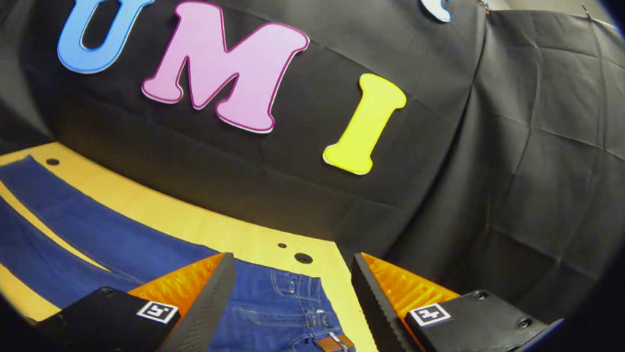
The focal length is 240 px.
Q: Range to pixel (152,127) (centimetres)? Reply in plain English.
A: The z-distance from the camera to pixel (152,127) is 50.0 centimeters.
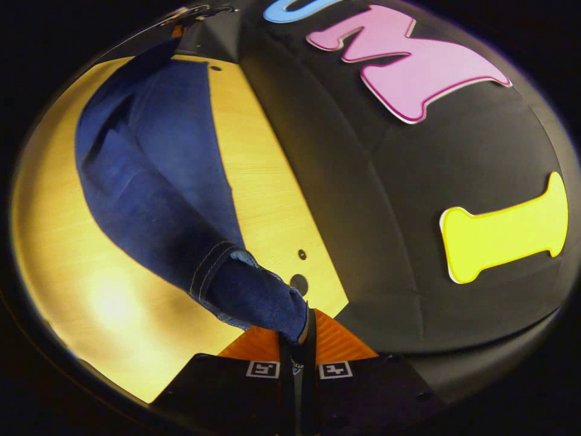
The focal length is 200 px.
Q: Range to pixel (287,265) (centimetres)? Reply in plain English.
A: The z-distance from the camera to pixel (287,265) is 39.8 centimeters.
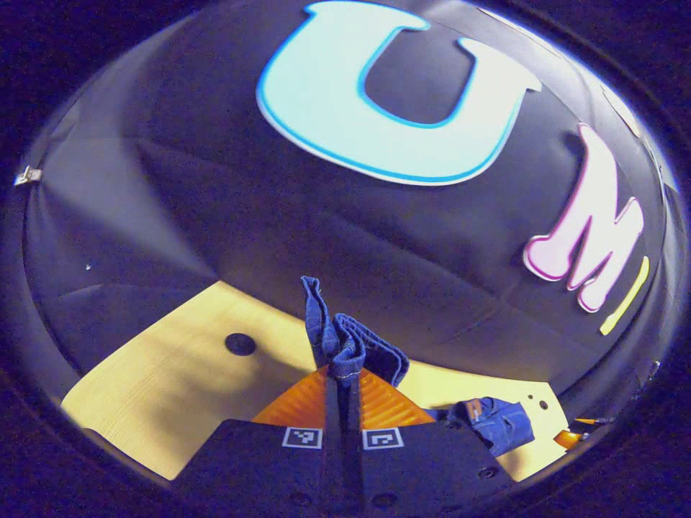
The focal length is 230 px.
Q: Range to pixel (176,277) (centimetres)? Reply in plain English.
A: The z-distance from the camera to pixel (176,277) is 45.6 centimeters.
